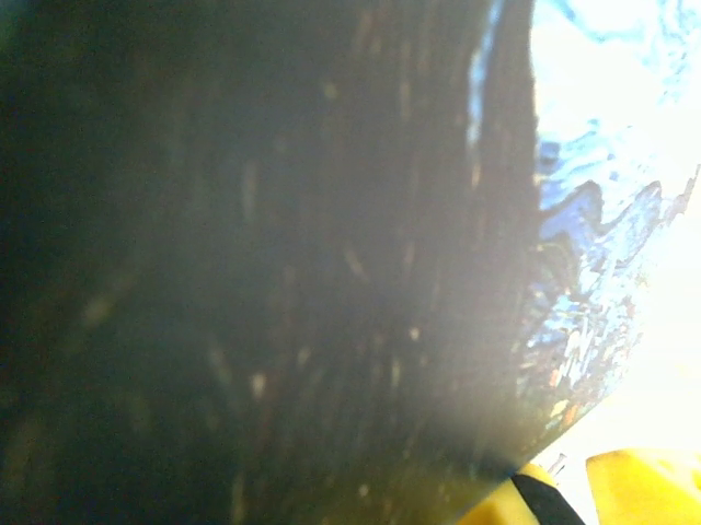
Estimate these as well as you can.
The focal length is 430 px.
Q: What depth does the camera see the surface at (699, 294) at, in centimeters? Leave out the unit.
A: 48.8
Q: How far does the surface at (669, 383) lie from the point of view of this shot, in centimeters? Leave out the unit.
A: 50.6
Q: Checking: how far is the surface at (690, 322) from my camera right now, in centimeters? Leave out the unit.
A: 49.4
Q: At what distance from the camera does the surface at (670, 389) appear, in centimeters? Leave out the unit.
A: 50.5
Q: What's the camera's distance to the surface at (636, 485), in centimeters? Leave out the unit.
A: 12.8
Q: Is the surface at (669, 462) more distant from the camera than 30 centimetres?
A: no
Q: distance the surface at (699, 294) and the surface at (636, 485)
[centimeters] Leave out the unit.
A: 48.2
